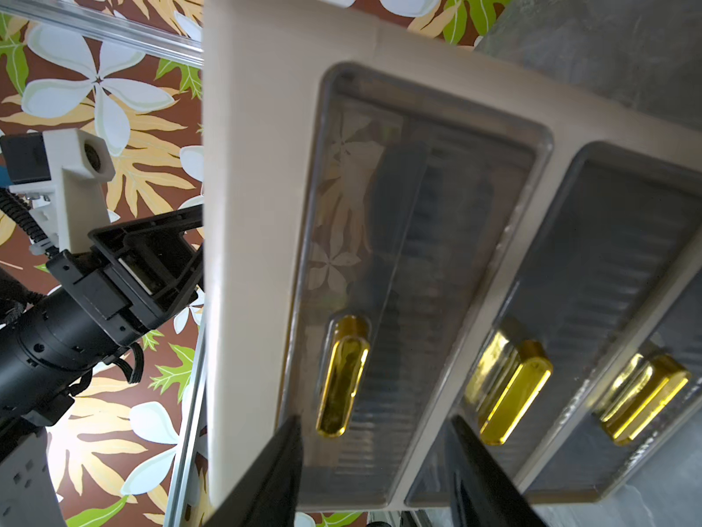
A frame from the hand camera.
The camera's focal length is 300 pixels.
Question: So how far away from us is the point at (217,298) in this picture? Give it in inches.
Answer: 3.6in.

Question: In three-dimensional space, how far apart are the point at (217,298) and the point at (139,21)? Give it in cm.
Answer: 80.6cm.

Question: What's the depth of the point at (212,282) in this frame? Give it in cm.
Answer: 9.1cm.

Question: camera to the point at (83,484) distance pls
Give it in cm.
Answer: 60.8cm.

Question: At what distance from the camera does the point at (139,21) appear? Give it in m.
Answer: 0.625m.

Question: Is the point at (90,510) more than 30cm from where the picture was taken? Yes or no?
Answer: Yes.

